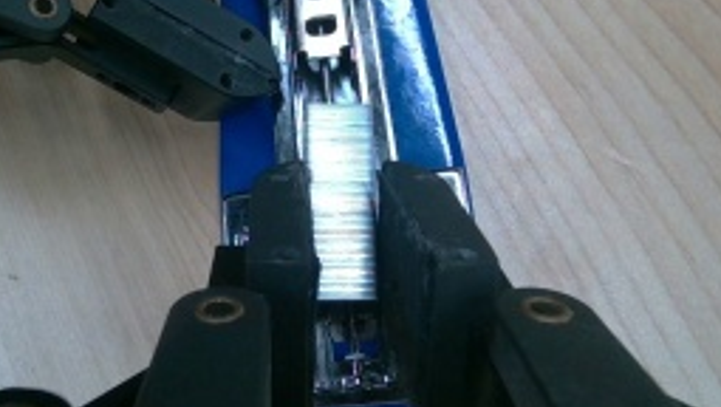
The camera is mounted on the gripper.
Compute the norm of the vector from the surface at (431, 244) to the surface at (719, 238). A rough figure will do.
~10 cm
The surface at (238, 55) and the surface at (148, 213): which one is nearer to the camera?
the surface at (238, 55)
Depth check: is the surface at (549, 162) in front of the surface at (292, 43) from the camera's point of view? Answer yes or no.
no
